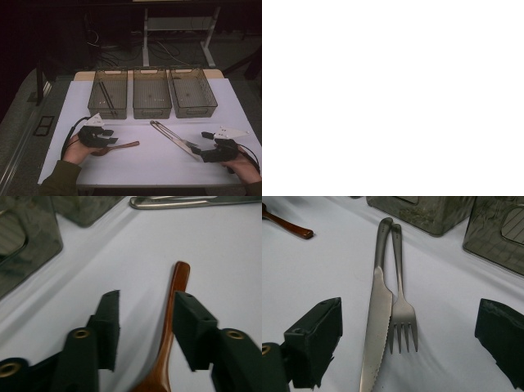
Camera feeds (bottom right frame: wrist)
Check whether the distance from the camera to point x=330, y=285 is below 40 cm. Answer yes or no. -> Yes
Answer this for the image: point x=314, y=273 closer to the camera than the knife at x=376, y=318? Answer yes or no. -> No
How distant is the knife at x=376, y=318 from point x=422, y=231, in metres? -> The distance is about 0.145 m.
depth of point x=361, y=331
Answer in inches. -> The camera is 5.8 in from point x=361, y=331.
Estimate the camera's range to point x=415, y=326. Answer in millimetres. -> It's about 145 mm away.
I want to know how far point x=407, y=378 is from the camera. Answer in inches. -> Somewhere near 4.8 in.
